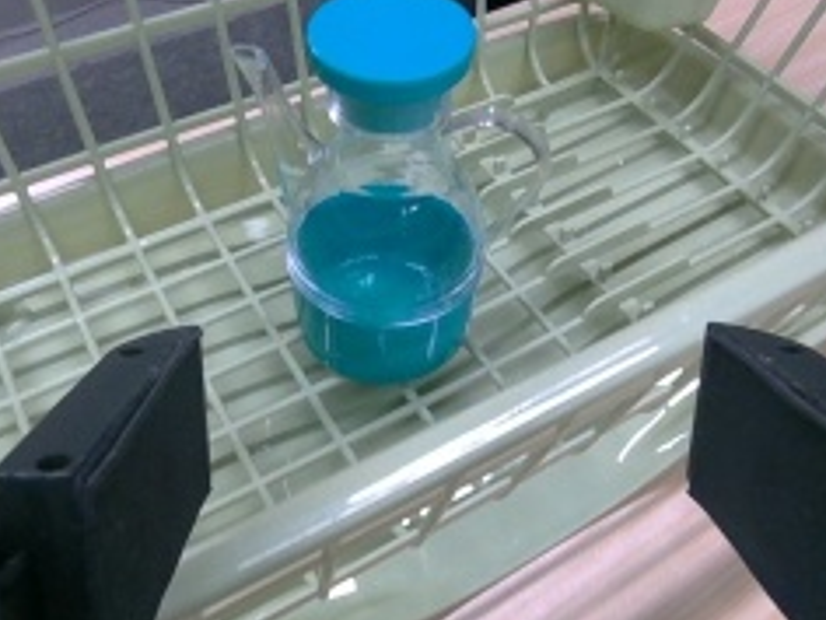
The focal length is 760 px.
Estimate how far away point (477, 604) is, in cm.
25.6
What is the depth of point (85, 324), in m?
0.282
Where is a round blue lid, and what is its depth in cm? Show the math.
Pixel: (390, 29)
Edge pixels: (313, 57), (470, 57)
Apparent span = 470 - 313 = 157 px
Physical span ≈ 3.8 cm
Depth = focal length × physical span / apparent span = 760 × 3.8 / 157 = 18.4 cm
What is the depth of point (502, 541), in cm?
26.5
